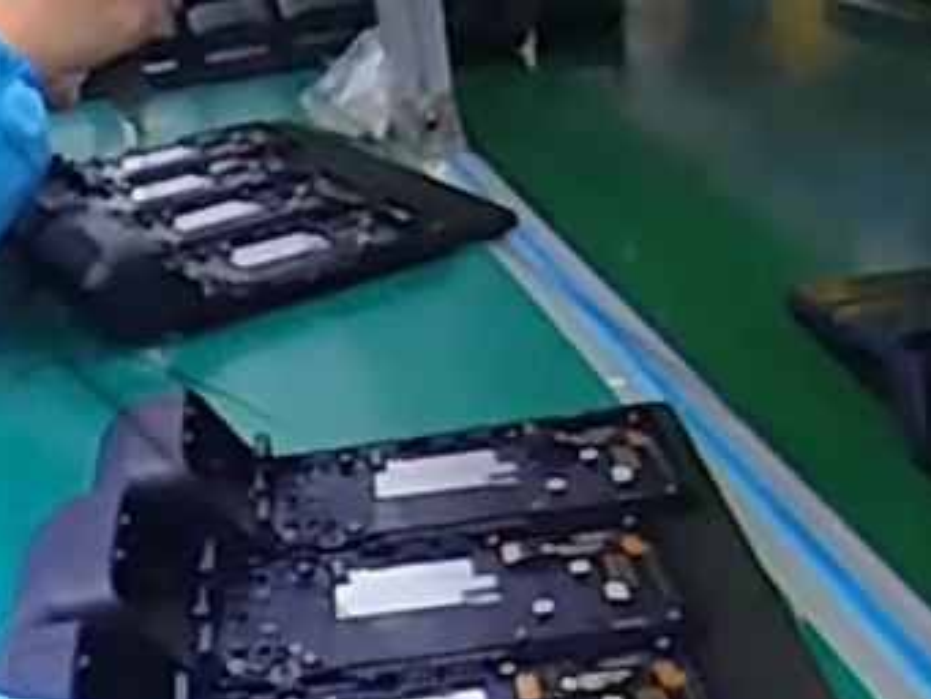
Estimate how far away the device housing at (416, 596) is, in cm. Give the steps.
Edges: (212, 637), (673, 584)
Physical size ≈ 16.3 cm
Size in pixels = √((673 − 212)² + (637 − 584)²) = 464 px
Focal length ≈ 1620 px
Depth = focal length × physical size ÷ size in pixels = 1620 × 16.3 ÷ 464 = 56.9 cm
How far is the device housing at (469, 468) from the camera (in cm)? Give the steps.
Edges: (258, 510), (681, 449)
Physical size ≈ 17.1 cm
Size in pixels = √((681 − 258)² + (510 − 449)²) = 427 px
Depth = focal length × physical size ÷ size in pixels = 1620 × 17.1 ÷ 427 = 64.9 cm
